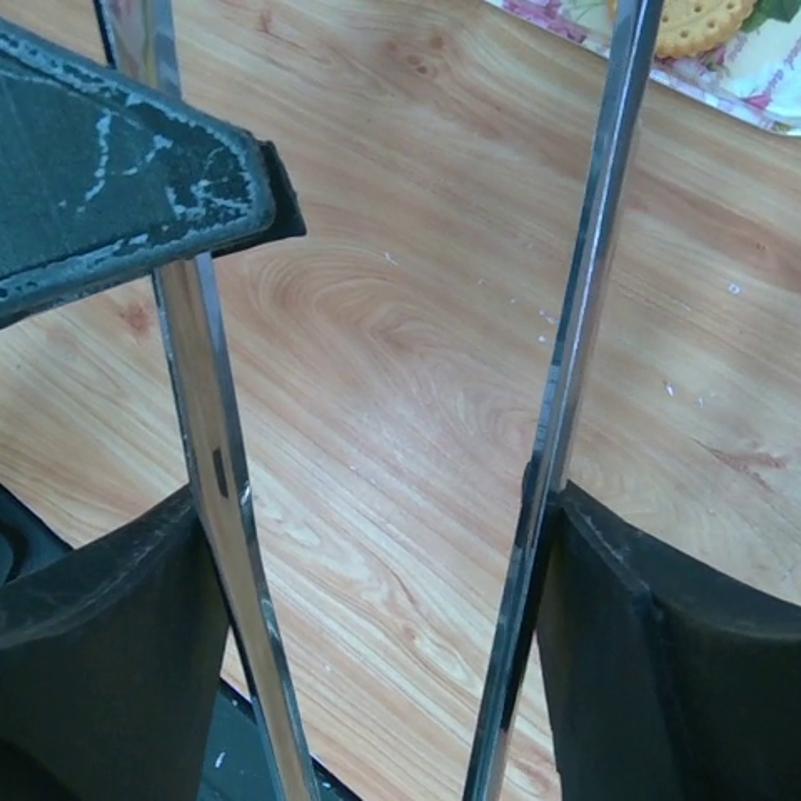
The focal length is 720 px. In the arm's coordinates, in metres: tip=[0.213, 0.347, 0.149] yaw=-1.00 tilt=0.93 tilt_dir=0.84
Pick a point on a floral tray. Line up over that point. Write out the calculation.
Floral tray: pixel (800, 74)
Spot straight below the gripper: (491, 443)
Error right in the picture: about 0.105 m
Error up in the picture: about 0.123 m
Picture right, in the arm's axes = (cos(yaw), sin(yaw)) = (cos(-1.00), sin(-1.00)) = (0.540, -0.841)
Picture up, in the arm's axes = (-sin(yaw), cos(yaw)) = (0.841, 0.540)
Move = error right * picture right + error up * picture up = 0.105 * (0.540, -0.841) + 0.123 * (0.841, 0.540) = (0.160, -0.022) m
New position = tip + move = (0.213, 0.347) + (0.160, -0.022) = (0.373, 0.325) m
Length of the move = sqrt(0.160^2 + (-0.022)^2) = 0.162 m
Lined up to begin with (within 0.02 m)? 0.162 >= 0.02, so no
